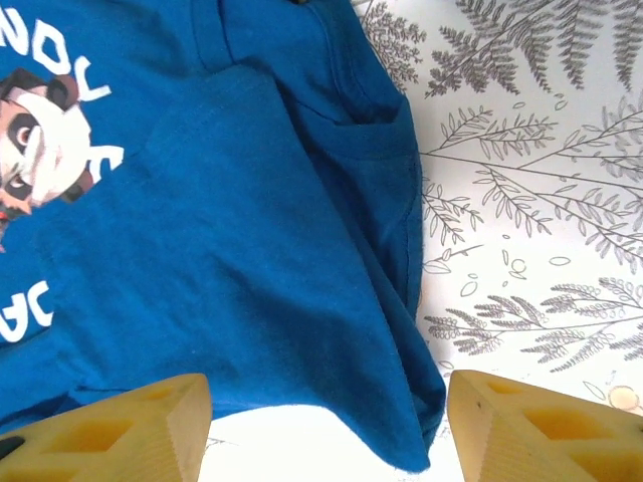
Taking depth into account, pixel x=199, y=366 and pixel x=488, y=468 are 16.0 centimeters apart.
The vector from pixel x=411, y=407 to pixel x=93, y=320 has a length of 17.9 centimeters.
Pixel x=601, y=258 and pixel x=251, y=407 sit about 17.4 centimeters from each other.
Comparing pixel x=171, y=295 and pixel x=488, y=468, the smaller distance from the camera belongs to pixel x=488, y=468.
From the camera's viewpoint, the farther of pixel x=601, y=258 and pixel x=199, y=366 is pixel x=199, y=366.
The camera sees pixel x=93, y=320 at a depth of 22.1 centimeters.
